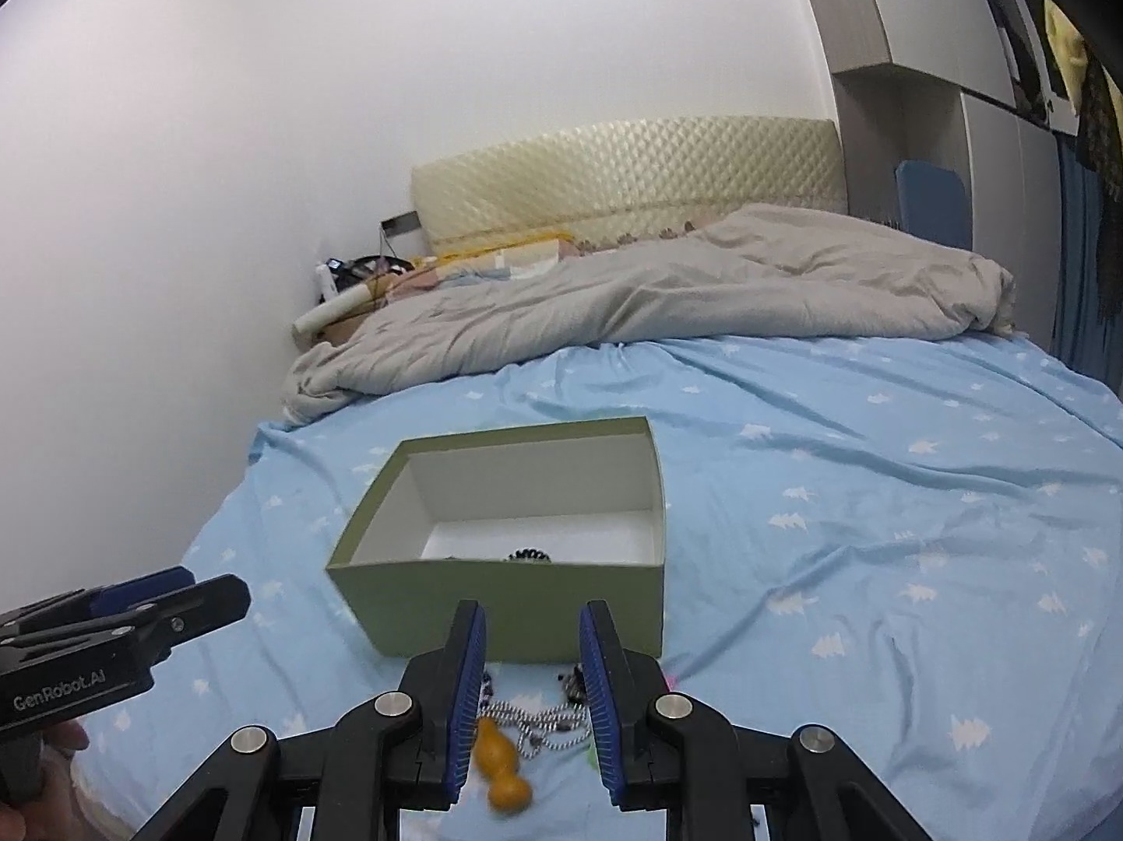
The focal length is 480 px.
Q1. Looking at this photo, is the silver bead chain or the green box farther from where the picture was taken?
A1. The green box.

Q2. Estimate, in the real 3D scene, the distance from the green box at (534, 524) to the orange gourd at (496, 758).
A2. Approx. 25.9 cm.

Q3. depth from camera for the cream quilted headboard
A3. Approx. 154.2 cm.

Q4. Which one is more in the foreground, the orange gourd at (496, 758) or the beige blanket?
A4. The orange gourd.

